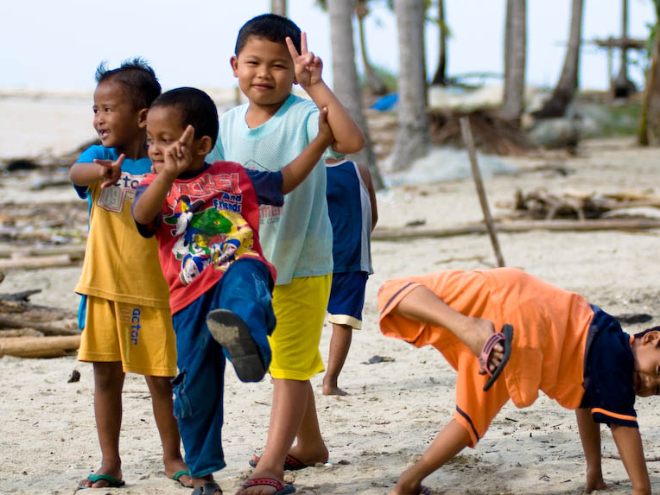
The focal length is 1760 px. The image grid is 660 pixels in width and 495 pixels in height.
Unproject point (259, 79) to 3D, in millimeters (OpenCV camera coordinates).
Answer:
(-262, -624, 6529)

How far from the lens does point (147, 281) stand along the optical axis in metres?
6.55

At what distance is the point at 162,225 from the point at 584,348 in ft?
4.91

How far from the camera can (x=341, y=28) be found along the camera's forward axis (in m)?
25.5

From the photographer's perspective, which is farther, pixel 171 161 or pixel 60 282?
pixel 60 282

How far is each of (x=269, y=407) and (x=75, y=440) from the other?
4.77ft

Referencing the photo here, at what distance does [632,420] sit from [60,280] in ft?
39.2

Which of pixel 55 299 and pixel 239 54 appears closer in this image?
pixel 239 54

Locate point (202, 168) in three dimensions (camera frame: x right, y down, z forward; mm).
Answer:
(-444, -274, 6106)

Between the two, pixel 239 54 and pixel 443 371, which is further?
pixel 443 371

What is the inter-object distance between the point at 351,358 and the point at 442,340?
17.7 feet

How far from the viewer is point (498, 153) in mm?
41121

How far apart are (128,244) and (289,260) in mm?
608

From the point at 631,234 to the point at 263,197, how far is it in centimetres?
1457

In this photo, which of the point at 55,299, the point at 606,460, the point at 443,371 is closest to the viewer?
the point at 606,460

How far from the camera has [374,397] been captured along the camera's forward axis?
31.6ft

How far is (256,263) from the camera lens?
591cm

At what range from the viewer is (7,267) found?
17.8 metres

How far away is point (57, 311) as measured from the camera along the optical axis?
13.3 metres

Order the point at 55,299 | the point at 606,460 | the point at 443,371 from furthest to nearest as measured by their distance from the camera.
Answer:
1. the point at 55,299
2. the point at 443,371
3. the point at 606,460

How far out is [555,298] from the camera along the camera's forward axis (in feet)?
19.9

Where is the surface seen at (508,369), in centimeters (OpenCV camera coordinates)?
(60, 41, 589)

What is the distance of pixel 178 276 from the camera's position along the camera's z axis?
5962 mm
